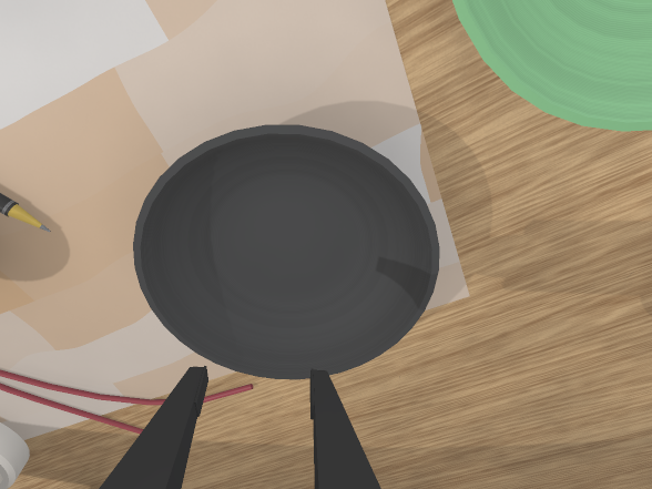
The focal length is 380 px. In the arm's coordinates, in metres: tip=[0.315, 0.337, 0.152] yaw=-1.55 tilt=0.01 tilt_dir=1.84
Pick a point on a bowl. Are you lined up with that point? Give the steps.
Bowl: pixel (286, 252)
Where the gripper would land: (274, 255)
Offset right in the image: about 0.006 m
Offset up in the image: about 0.003 m
Image right, in the arm's axes = (cos(yaw), sin(yaw)) = (cos(-1.55), sin(-1.55)) = (0.021, -1.000)
Image up, in the arm's axes = (-sin(yaw), cos(yaw)) = (1.000, 0.021)
Move = offset right * image right + offset up * image up = 0.006 * (0.021, -1.000) + 0.003 * (1.000, 0.021) = (0.003, -0.006) m
Goal = tip + move = (0.315, 0.337) + (0.003, -0.006) = (0.318, 0.331) m
Distance to move = sqrt(0.003^2 + (-0.006)^2) = 0.007 m
Lined up (within 0.02 m)? 0.007 < 0.02, so yes
